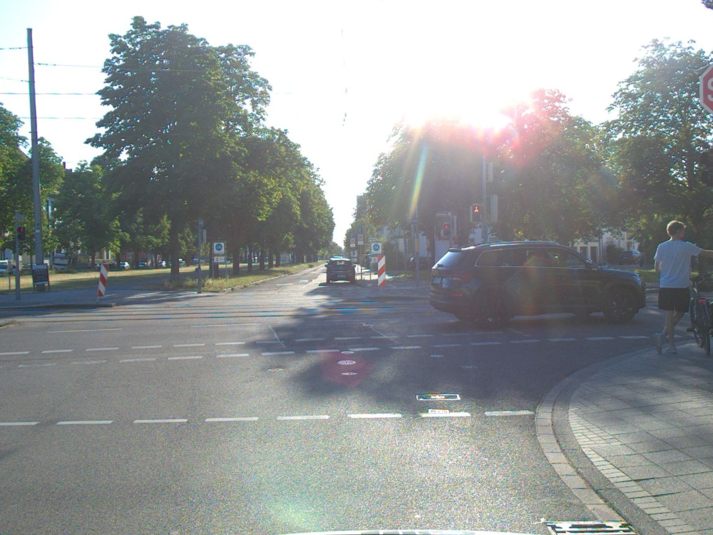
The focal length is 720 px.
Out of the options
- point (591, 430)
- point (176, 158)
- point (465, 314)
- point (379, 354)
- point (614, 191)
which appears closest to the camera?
point (591, 430)

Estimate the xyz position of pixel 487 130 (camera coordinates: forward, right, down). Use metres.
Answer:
(33.60, 6.15, -6.14)

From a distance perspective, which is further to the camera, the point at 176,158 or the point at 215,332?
the point at 176,158

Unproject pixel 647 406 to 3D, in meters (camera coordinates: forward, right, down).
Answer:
(7.04, 2.88, 1.31)

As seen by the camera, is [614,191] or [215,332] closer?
[215,332]

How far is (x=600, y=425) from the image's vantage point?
6571 millimetres

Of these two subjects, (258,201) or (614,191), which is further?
(258,201)

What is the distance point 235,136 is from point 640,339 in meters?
38.4

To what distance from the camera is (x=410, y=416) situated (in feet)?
23.2

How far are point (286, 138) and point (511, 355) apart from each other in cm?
4144

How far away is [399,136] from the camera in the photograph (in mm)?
48882

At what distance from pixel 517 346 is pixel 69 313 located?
13.8 meters

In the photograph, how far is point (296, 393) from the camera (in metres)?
8.32

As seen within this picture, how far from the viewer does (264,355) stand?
36.8ft

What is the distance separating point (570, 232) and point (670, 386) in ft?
156

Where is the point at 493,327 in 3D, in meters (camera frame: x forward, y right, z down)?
(14.30, 2.75, 1.14)

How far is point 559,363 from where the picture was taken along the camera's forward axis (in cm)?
1024

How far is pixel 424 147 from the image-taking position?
44.9 meters

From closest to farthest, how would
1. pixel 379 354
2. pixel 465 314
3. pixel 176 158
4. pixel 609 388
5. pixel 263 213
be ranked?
pixel 609 388
pixel 379 354
pixel 465 314
pixel 176 158
pixel 263 213

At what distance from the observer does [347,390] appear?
8430 mm

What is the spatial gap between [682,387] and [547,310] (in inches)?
264

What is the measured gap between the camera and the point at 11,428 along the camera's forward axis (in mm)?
6831

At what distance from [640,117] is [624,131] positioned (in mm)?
1138
